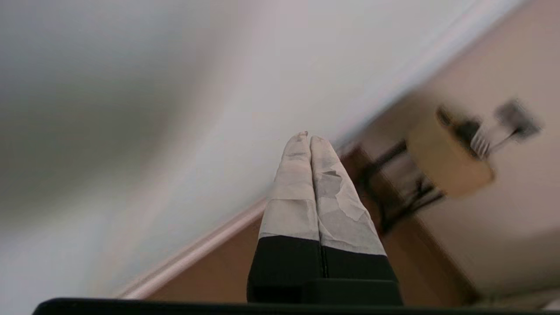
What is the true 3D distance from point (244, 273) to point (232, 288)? Around 71 mm, point to point.
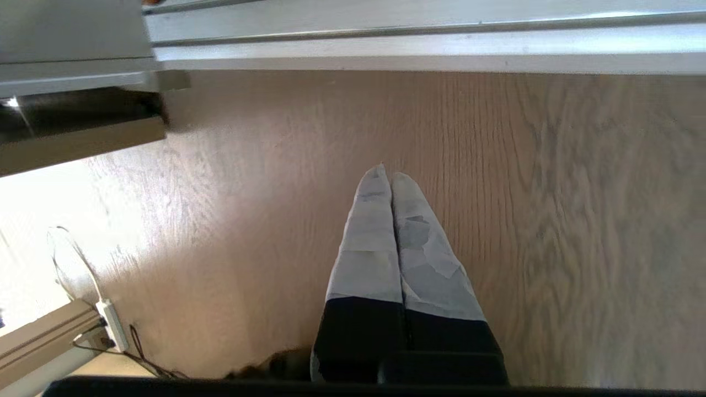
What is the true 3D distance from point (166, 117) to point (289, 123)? Around 291 mm, point to point.
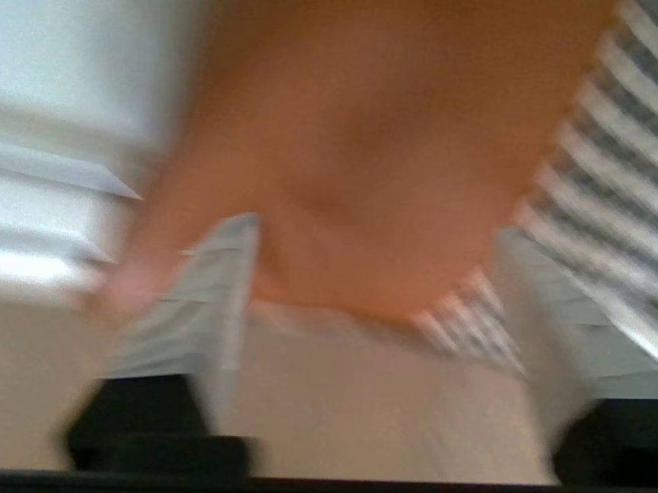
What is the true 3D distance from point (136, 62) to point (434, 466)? Around 551 mm, point to point.
